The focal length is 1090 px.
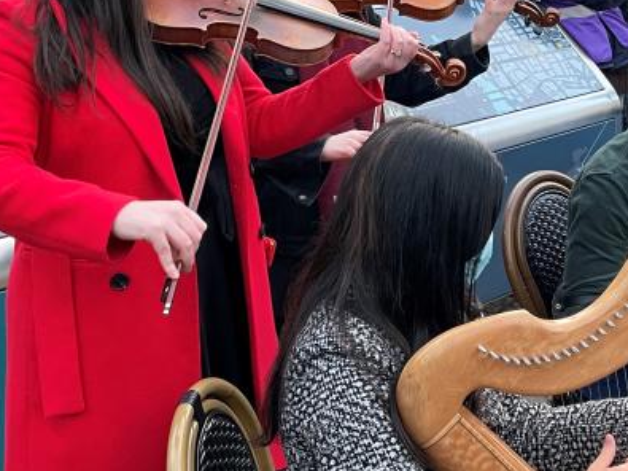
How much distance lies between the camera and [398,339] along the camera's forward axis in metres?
1.58

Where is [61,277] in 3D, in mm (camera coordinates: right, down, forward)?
(-435, 70, 1965)

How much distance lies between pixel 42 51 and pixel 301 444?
2.71 feet

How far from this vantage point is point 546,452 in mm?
1890

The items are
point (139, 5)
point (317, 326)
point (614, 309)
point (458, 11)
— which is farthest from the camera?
point (458, 11)

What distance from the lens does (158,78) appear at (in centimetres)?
199

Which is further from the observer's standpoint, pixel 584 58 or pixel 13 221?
pixel 584 58

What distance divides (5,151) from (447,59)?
128 cm

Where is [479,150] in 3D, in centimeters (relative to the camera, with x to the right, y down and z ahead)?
(24, -12, 155)

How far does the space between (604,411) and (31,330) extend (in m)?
1.02

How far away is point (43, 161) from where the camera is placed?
200cm

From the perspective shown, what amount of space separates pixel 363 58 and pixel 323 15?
0.26 m

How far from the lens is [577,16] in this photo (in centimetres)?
477

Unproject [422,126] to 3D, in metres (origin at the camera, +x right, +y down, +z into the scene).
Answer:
(0.16, -0.16, 1.58)

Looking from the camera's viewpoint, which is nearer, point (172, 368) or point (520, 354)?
point (520, 354)

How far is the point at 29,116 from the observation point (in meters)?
1.92

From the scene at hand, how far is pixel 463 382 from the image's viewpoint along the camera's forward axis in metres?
1.36

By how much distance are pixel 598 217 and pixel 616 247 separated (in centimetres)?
8

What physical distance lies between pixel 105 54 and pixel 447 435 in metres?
0.95

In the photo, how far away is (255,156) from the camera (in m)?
2.45

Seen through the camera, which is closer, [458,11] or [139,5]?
[139,5]

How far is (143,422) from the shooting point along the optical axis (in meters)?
2.04

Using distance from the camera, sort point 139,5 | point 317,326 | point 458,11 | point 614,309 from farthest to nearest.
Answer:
1. point 458,11
2. point 139,5
3. point 317,326
4. point 614,309
